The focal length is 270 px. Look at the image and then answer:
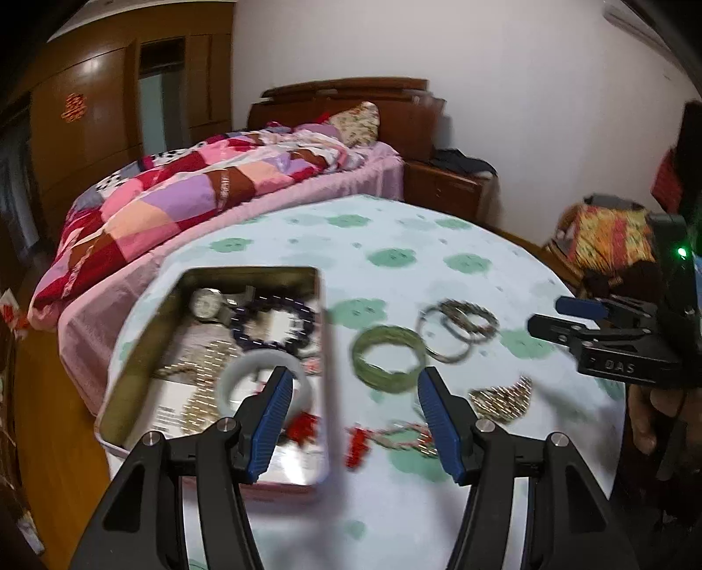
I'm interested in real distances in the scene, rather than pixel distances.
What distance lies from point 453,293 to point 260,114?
287.8 centimetres

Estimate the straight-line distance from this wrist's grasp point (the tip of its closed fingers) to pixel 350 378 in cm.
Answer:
9.0

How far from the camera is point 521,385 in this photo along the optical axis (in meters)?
0.202

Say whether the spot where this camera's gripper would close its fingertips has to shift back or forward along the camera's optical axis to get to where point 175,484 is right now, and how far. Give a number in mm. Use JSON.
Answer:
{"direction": "back", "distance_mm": 76}

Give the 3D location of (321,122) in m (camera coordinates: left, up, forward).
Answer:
(0.242, 1.332, 1.674)

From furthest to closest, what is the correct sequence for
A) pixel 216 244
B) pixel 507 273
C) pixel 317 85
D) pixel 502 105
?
pixel 317 85 > pixel 502 105 > pixel 216 244 > pixel 507 273

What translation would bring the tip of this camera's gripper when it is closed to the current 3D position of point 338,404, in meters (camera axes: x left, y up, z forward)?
(0.012, -0.043, 0.065)

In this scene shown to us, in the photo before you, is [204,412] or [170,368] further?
[170,368]

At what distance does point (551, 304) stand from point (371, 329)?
24.8cm

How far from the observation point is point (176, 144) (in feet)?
8.088

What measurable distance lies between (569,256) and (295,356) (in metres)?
1.141

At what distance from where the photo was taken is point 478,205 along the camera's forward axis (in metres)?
1.398

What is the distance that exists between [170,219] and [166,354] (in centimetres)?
70.4

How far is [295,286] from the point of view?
0.269 m

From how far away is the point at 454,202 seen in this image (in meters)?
1.476

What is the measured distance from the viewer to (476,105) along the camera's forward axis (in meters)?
1.324

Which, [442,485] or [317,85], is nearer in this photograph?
[442,485]

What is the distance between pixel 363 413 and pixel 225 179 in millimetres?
984

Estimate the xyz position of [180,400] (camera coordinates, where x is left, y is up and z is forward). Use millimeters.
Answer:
(138, -78, 173)

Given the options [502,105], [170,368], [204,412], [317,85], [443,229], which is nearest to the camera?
[204,412]

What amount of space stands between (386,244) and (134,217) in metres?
0.795

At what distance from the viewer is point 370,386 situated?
0.210m

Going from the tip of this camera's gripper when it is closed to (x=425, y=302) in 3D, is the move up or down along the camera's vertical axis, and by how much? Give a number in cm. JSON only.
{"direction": "up", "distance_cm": 3.5}

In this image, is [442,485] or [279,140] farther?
[279,140]

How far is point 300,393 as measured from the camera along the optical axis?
0.585 ft

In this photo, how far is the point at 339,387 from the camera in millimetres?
208

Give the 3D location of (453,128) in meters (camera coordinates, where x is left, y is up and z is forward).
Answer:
(-0.703, 1.224, 1.520)
